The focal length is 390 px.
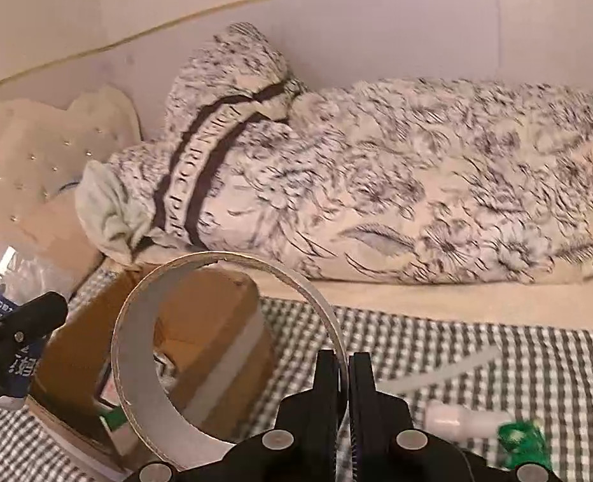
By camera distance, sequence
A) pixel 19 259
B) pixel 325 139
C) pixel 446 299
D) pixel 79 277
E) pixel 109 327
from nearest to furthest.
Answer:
1. pixel 19 259
2. pixel 109 327
3. pixel 446 299
4. pixel 325 139
5. pixel 79 277

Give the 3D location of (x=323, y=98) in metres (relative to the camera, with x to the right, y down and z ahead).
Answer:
(0.063, -0.367, 0.966)

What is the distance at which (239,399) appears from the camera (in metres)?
0.425

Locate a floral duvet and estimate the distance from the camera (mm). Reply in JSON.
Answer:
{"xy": [438, 191], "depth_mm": 625}

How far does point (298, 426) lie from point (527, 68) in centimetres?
127.1

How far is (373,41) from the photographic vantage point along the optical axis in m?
1.163

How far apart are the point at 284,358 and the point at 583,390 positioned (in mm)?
414

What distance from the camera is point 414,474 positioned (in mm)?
64

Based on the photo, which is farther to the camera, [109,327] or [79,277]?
[79,277]

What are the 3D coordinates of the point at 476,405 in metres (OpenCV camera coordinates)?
(0.213, 0.199, 0.408)

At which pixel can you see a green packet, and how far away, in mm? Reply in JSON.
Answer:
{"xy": [523, 442], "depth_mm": 316}

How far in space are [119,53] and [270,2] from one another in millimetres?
899

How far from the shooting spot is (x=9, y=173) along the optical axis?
1232 millimetres

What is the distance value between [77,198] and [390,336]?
84.5cm

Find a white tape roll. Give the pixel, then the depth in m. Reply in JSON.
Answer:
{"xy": [164, 413], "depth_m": 0.155}

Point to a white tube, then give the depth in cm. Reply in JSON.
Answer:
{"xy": [453, 416], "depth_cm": 36.8}

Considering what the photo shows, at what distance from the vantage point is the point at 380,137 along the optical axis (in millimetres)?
727

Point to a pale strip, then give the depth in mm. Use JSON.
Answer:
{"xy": [444, 372], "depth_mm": 459}

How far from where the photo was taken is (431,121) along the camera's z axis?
2.466ft

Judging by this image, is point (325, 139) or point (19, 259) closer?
point (19, 259)

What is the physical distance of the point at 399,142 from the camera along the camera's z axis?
2.400 feet

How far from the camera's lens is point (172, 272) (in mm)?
142

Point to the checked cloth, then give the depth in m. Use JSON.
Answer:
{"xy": [565, 375], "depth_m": 0.387}
